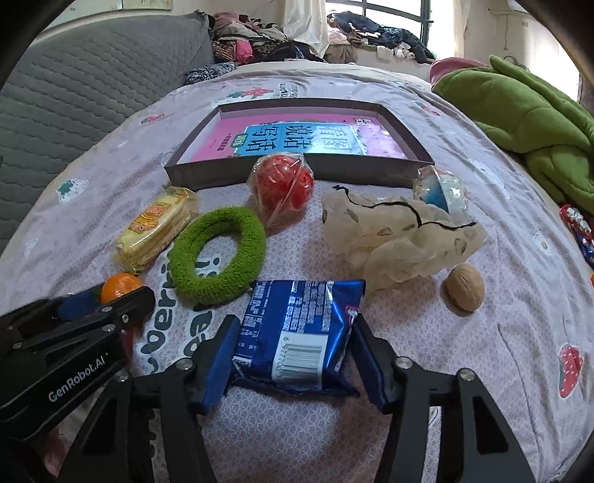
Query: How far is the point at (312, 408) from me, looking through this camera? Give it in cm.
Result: approx. 9.5 cm
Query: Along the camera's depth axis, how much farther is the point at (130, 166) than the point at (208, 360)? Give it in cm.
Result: approx. 18.6 cm
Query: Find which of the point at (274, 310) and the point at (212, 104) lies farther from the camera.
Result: the point at (212, 104)
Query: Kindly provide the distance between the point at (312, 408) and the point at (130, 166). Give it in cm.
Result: approx. 38.2 cm
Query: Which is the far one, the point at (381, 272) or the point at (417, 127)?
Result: the point at (417, 127)
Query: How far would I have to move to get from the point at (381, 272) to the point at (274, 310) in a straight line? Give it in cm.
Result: approx. 5.6 cm
